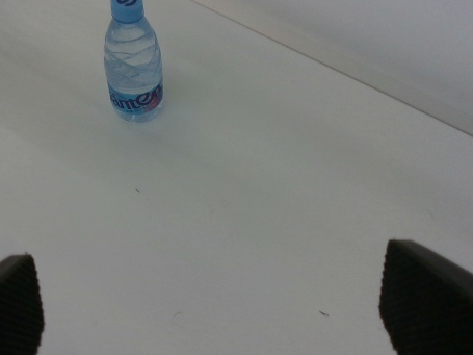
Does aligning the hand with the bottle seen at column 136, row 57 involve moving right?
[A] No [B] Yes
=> A
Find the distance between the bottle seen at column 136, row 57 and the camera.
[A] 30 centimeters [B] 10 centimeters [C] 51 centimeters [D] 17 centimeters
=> C
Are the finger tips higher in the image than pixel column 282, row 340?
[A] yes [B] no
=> A
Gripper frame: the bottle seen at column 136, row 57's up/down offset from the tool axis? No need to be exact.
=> 1 centimeter up
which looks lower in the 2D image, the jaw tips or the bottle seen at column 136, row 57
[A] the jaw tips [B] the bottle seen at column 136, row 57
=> A
